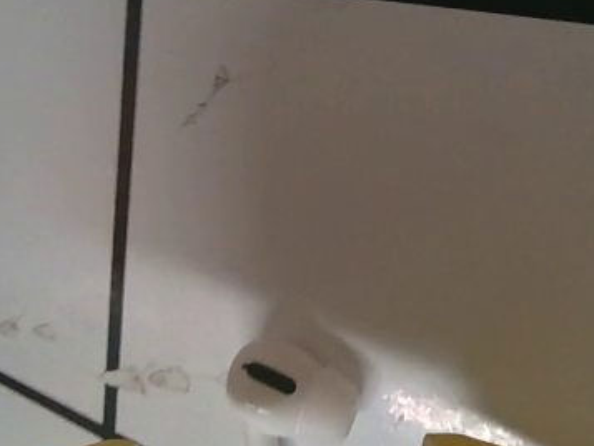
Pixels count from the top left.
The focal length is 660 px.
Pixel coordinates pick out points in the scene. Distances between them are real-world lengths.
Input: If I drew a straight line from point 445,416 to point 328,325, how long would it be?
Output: 2.4 centimetres
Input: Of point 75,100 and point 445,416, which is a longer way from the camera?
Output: point 75,100
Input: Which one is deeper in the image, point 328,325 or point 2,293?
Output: point 2,293
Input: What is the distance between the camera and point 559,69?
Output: 8.9 centimetres
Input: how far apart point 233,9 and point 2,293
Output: 9.1 centimetres
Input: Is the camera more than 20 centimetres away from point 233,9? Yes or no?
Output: no
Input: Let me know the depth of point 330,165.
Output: 10.7 centimetres
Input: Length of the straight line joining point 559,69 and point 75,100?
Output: 8.9 centimetres
